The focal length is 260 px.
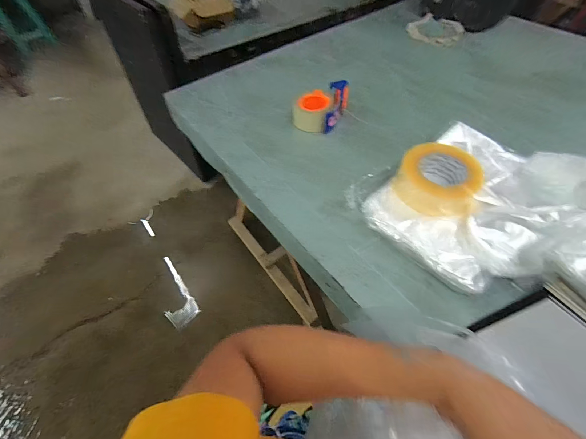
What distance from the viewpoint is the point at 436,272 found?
407 mm

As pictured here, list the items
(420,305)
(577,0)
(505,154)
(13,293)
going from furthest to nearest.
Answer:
(577,0), (13,293), (505,154), (420,305)

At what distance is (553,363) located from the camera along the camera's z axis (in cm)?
21.9

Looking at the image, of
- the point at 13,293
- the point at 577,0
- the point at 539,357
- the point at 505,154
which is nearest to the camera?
the point at 539,357

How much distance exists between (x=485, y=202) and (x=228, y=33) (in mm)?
1524

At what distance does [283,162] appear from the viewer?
22.80 inches

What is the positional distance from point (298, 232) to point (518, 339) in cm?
32.3

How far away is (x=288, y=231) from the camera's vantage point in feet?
1.584

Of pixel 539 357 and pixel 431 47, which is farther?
pixel 431 47

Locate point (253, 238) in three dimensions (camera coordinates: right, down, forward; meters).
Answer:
(-0.179, 0.088, 1.187)

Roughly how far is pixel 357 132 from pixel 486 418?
580mm

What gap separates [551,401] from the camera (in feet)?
0.741

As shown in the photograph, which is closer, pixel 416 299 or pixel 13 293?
pixel 416 299

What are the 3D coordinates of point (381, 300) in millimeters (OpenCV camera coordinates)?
(138, 126, 406)

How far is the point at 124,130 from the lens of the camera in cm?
206.6

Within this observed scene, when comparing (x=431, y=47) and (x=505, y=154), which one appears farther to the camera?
(x=431, y=47)

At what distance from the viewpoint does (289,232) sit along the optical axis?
1.585 ft

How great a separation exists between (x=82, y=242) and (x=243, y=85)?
1.451 m

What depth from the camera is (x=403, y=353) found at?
20.7 cm

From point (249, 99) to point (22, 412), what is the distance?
5.222ft

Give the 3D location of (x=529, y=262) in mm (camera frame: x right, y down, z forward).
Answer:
(353, 65, 390)

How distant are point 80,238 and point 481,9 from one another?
7.113ft

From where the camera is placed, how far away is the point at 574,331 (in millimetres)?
202
